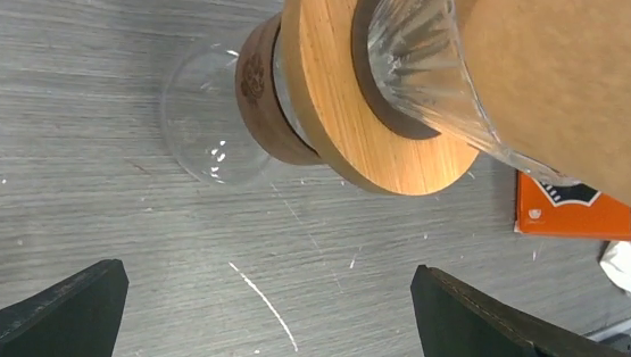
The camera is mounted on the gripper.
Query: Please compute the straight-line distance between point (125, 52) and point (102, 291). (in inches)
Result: 6.9 inches
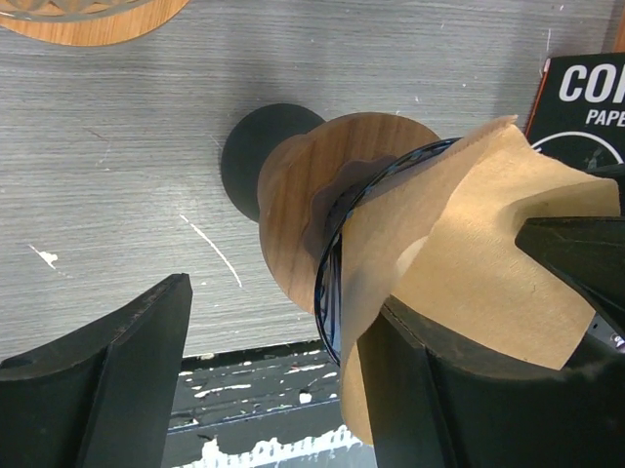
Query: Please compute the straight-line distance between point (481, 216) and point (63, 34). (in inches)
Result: 6.0 inches
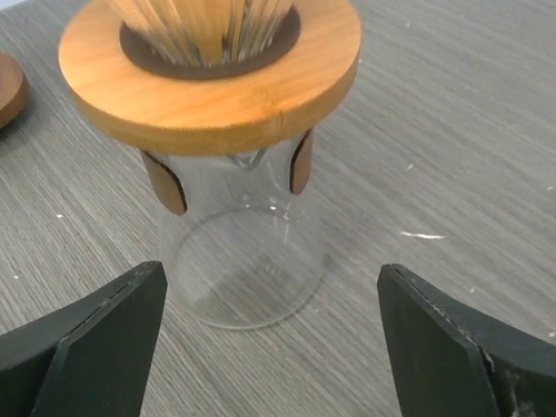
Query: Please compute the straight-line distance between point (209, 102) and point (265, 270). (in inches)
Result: 5.8 inches
